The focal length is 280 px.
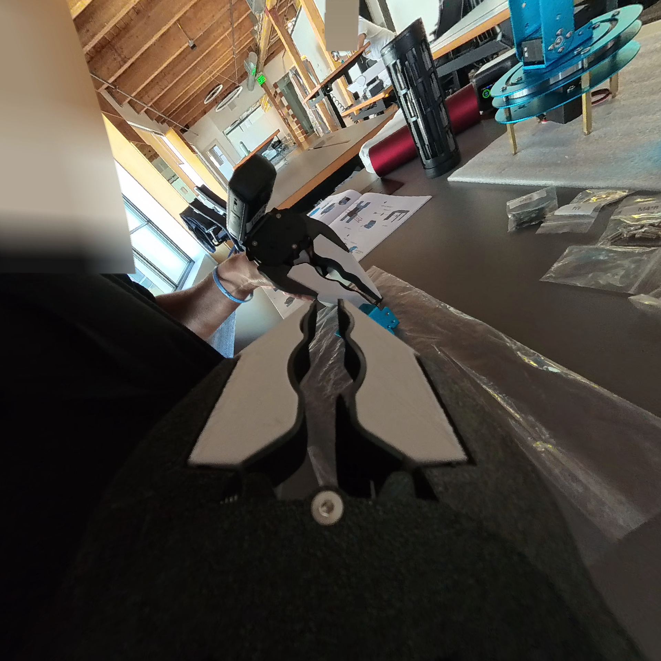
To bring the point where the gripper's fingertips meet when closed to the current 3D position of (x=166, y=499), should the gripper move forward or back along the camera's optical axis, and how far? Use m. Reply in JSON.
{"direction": "back", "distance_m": 0.096}

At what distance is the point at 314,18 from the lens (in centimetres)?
496.2

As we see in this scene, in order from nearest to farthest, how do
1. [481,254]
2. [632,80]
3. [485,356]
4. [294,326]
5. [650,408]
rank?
[294,326]
[650,408]
[485,356]
[481,254]
[632,80]

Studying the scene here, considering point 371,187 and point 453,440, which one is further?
point 371,187

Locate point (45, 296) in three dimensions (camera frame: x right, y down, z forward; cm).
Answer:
(-23.5, -2.8, 22.9)

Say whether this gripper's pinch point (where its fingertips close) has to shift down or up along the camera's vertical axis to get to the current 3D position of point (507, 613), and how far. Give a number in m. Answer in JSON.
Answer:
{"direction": "down", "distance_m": 0.056}

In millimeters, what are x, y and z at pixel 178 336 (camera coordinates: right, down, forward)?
(-176, 7, 321)

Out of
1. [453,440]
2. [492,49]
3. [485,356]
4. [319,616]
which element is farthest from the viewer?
[492,49]

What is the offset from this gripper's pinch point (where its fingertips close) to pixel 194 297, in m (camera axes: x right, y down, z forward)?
(-0.209, -0.035, 0.275)

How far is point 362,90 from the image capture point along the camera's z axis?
8.681ft

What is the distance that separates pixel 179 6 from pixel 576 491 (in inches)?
266.02

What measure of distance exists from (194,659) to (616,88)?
528 millimetres

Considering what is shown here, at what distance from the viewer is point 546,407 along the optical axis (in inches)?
6.20

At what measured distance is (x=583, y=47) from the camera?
26.2 centimetres

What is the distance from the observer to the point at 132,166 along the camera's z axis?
388.0 cm

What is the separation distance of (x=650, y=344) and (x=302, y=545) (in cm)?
20.7

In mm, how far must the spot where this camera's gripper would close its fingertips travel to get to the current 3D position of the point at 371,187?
537

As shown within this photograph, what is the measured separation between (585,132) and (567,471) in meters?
0.36

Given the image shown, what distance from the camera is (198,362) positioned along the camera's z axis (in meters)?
0.33

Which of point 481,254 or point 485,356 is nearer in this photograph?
point 485,356

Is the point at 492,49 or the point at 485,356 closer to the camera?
the point at 485,356

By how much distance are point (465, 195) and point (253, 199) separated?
279mm

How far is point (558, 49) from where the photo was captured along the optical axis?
0.27 m

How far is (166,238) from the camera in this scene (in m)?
4.40

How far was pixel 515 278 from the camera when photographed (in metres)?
0.23

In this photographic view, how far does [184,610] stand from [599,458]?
0.580 ft

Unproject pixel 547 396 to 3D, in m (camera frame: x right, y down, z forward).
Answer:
(0.126, 0.038, 0.161)
